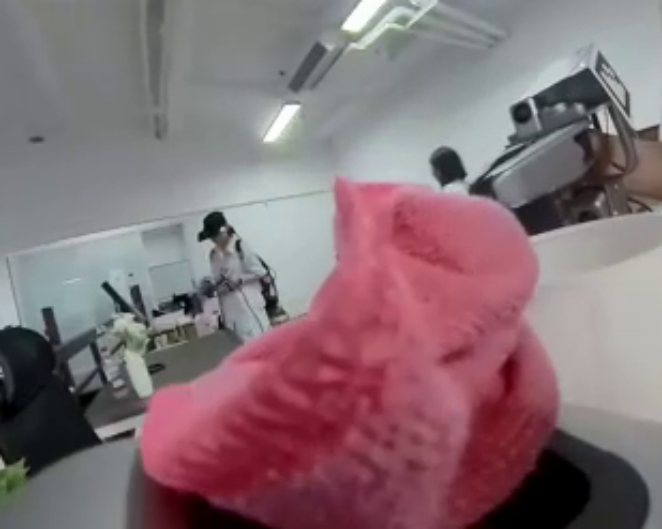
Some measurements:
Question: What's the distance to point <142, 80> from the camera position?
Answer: 3.19 meters.

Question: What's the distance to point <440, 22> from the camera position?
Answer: 2.15 meters.

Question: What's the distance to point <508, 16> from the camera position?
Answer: 2.23 meters.

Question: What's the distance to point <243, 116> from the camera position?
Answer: 4.52 meters.

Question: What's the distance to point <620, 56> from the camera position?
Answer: 1.56 meters.

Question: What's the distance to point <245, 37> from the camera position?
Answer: 2.84 meters.

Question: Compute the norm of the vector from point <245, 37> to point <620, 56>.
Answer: 3.47 meters.

